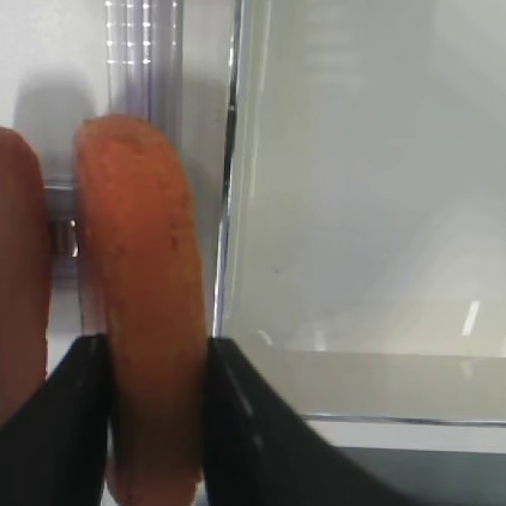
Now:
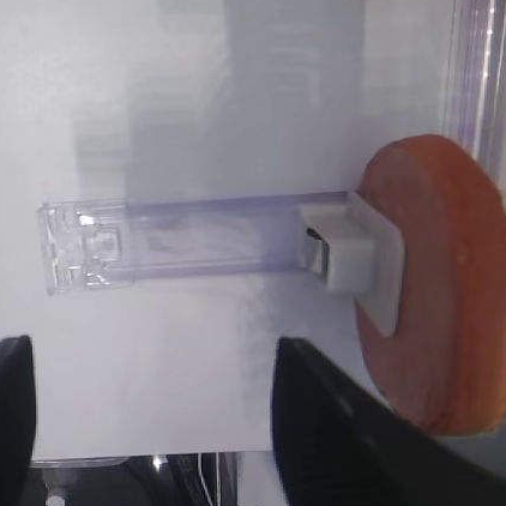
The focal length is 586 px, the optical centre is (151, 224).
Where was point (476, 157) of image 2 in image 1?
hidden
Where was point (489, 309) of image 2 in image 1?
out of view
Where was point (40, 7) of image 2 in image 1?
out of view
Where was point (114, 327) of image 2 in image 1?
out of view
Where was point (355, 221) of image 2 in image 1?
out of view
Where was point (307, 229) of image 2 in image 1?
out of view
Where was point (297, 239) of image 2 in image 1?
out of view
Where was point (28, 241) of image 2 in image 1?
out of view
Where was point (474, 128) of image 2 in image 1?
hidden
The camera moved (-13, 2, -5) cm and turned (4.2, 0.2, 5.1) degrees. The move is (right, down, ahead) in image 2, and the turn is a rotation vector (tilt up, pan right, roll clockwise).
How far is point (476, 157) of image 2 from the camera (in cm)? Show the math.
Same point in image 1: hidden, so can't triangulate
Depth ≈ 23.5 cm
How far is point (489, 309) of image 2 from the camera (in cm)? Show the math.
Same point in image 1: out of view, so can't triangulate
Depth ≈ 15.0 cm
